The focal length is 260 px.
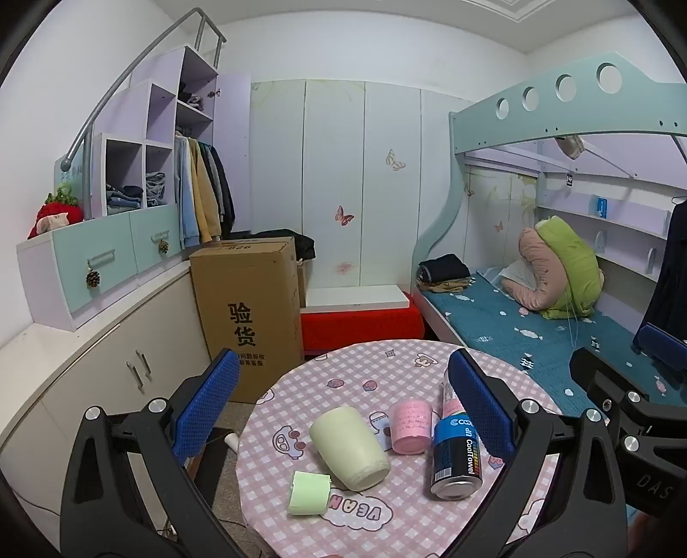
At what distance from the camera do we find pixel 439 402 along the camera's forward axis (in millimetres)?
413

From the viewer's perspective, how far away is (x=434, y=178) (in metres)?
1.670

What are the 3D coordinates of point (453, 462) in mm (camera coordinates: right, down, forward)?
(130, 220, 234)

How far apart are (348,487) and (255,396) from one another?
1.166 meters

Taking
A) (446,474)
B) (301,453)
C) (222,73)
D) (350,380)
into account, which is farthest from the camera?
(222,73)

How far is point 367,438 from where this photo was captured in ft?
0.933

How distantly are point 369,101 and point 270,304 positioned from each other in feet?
4.685

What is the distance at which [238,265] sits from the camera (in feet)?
3.331

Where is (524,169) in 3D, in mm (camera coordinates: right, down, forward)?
(1449, -853, 1627)

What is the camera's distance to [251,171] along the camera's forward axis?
5.127 feet

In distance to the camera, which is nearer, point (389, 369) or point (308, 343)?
point (389, 369)

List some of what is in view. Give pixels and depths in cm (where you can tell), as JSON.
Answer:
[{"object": "dark CoolTowel can", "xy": [456, 457], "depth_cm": 23.8}, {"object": "pink cup", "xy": [411, 427], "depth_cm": 30.7}, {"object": "small green lid", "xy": [310, 492], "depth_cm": 21.6}, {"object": "round counter", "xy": [387, 528]}]

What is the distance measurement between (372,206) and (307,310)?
2.607 feet

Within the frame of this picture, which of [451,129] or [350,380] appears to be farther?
[451,129]

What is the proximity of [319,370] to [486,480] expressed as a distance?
1.259ft

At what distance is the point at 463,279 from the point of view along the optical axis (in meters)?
1.617

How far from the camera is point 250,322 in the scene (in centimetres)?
110.9

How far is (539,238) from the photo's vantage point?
1323mm
